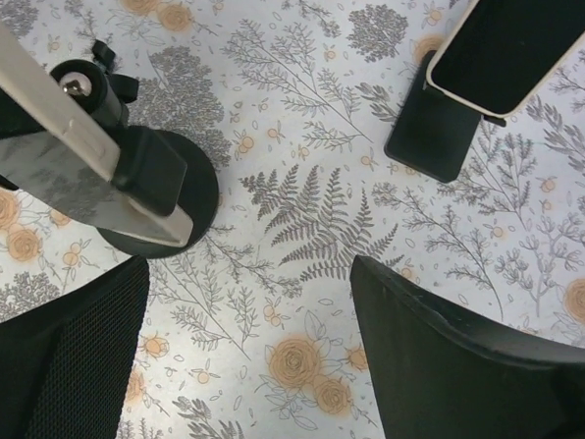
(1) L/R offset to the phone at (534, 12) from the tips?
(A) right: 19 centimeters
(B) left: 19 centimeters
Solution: A
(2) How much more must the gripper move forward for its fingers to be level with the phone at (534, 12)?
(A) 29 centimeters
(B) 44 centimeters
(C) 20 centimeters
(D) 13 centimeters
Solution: C
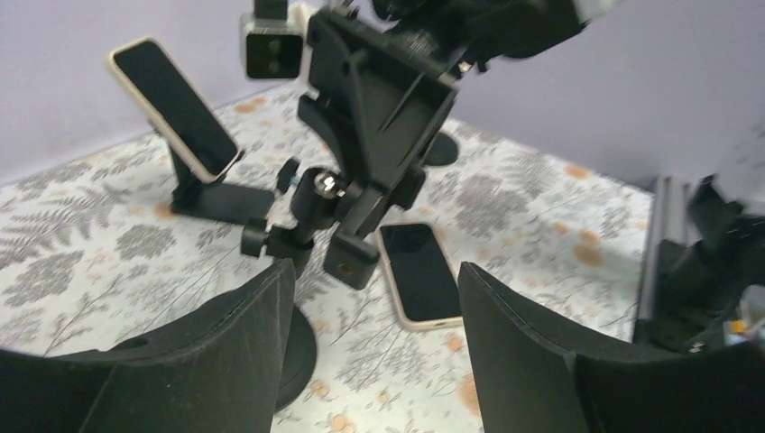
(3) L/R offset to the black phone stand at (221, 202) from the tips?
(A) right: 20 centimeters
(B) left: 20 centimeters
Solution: B
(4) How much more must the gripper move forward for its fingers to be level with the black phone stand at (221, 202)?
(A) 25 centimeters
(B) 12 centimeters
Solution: A
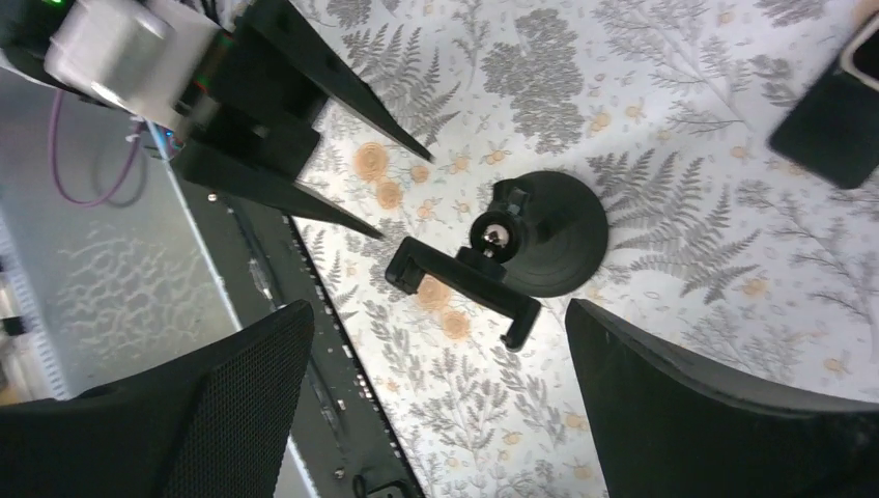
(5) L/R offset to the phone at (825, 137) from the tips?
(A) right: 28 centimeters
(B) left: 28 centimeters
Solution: A
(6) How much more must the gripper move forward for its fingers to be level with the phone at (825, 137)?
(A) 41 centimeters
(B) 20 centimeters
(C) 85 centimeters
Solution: B
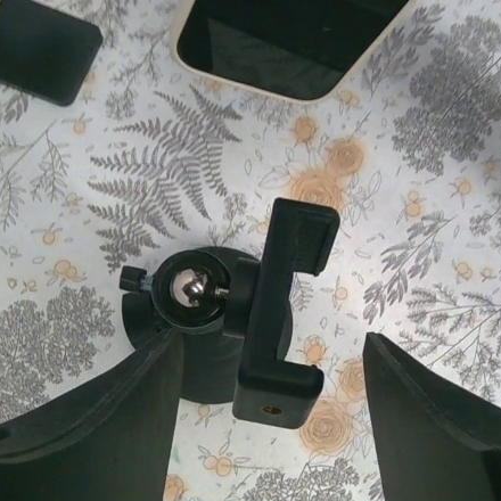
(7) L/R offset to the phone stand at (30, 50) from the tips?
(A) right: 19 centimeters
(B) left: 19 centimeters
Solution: B
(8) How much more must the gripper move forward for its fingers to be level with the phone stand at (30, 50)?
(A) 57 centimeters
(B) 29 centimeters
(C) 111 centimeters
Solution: B
